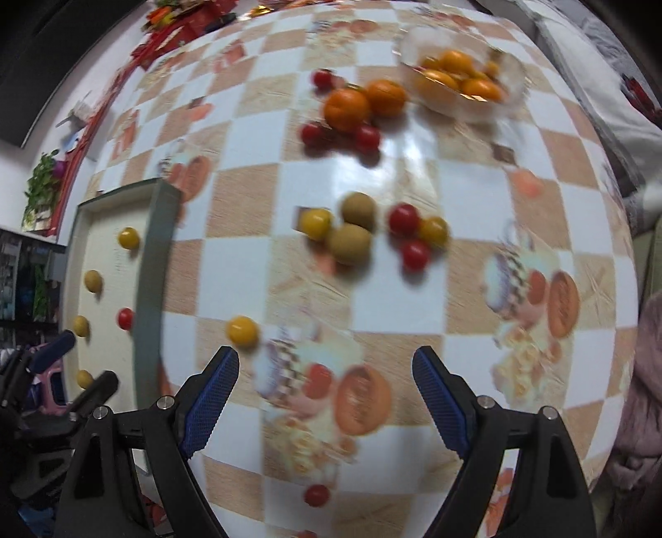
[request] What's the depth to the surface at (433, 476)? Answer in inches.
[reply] 5.4 in
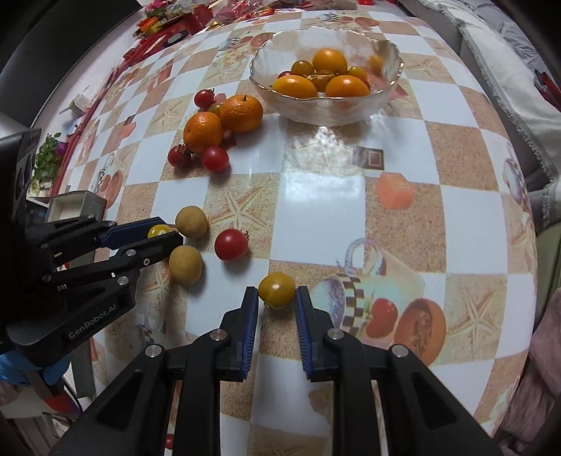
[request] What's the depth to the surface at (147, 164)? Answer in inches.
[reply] 7.9 in
